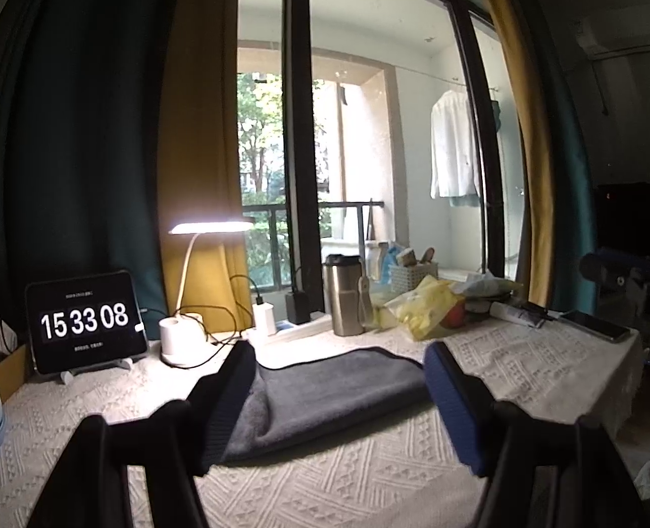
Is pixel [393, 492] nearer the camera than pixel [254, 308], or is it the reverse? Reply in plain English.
Pixel [393, 492] is nearer the lens.

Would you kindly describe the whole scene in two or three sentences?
A table with a pale textured cover stands in front of a large window with yellow and dark teal curtains. Various items rest on it, including a lit lamp, a digital clock, a metallic cup and a folded dark grey cloth. Two dark gripper jaws reach in from the bottom, and a white garment hangs beyond the glass.

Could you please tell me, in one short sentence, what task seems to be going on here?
The gripper seems to be about to handle or fold the dark cloth on the table.

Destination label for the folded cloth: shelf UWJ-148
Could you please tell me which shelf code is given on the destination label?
Shelf UWJ-148

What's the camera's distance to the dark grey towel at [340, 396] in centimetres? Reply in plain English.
Close to 37.7 centimetres.

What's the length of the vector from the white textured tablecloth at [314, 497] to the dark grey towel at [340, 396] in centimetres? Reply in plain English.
I'd say 16.5 centimetres.

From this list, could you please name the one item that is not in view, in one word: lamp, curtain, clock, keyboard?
Keyboard

